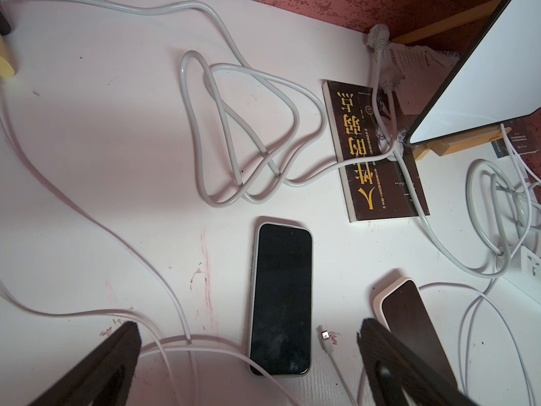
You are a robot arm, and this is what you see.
What advance is still needed to bring the fingertips level with the dark phone? Answer in a sentence.
Moving straight along its axis, the tool tip reaches the level of the dark phone after 11.8 cm.
Q: lateral offset of the dark phone from the end effector's fingertips. Answer in a sentence.
Seen from the wrist camera, the dark phone is offset from the fingertips by 3.4 cm right.
